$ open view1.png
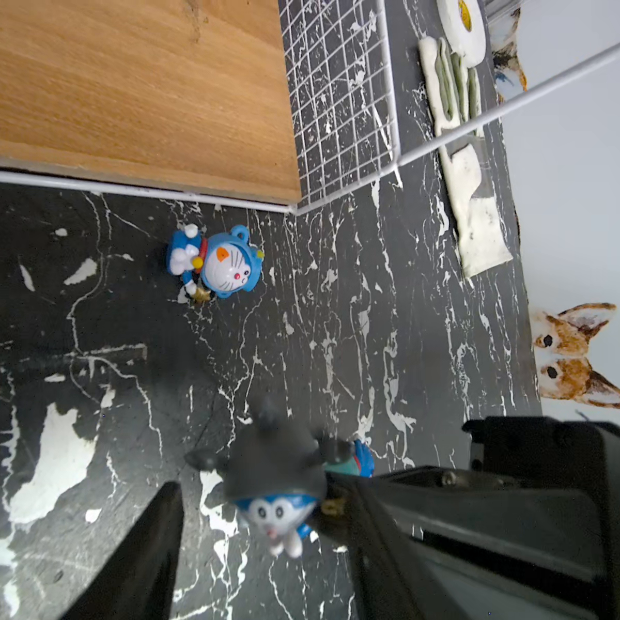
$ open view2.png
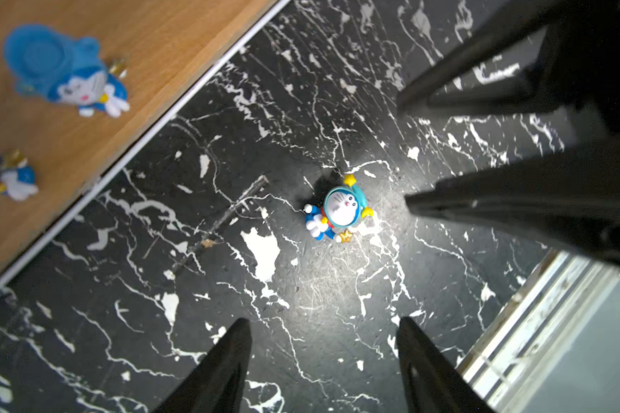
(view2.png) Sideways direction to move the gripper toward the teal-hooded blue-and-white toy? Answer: Left
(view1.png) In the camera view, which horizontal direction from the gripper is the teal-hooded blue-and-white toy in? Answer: Left
